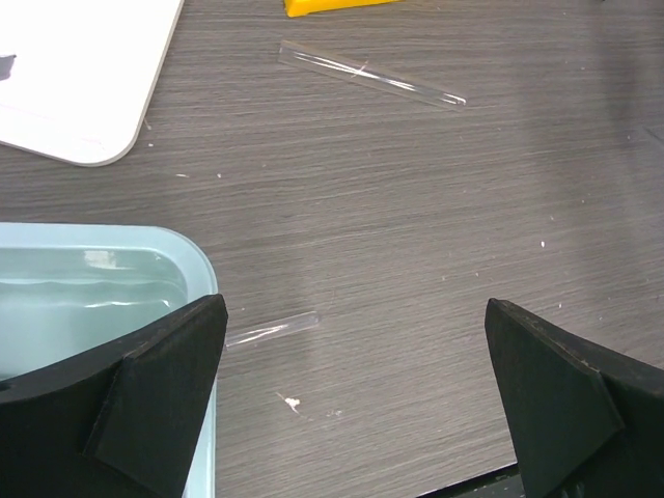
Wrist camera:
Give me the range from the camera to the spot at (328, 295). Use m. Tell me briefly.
The depth of the spot at (328, 295) is 0.371m.
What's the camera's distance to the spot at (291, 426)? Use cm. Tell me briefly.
Seen from the camera, the spot at (291, 426) lies at a depth of 35.1cm.
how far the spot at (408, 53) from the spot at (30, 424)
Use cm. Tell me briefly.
The estimated distance from the spot at (30, 424) to the spot at (408, 53) is 42.8cm.
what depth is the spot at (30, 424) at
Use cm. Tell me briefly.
Relative to the camera, the spot at (30, 424) sits at a depth of 6.4cm.
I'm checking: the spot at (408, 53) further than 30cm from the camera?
Yes.
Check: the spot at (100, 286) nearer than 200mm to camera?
No.
